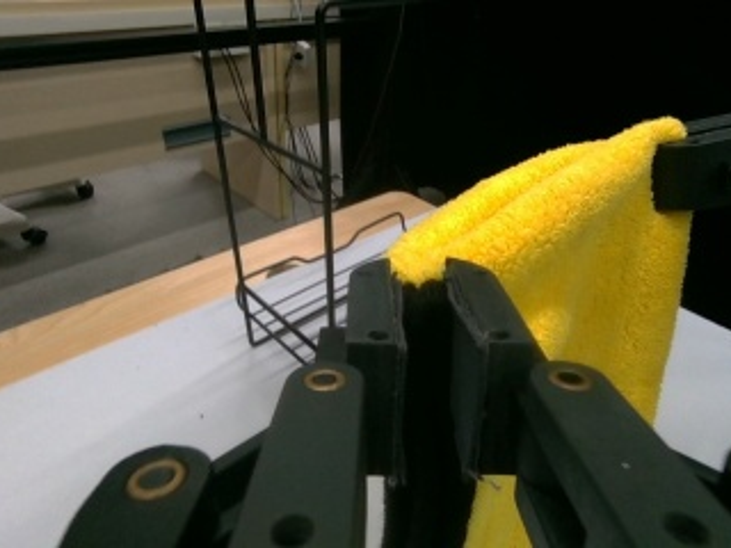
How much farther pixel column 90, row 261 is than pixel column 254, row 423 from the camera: 123 cm.
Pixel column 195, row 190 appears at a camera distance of 202 cm.
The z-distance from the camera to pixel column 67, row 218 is 178 cm.
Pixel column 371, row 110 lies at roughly 153 cm from the camera.
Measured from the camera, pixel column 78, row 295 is 144 cm away.
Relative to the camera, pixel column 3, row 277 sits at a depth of 149 cm.
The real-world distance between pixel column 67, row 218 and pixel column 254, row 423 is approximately 177 cm.
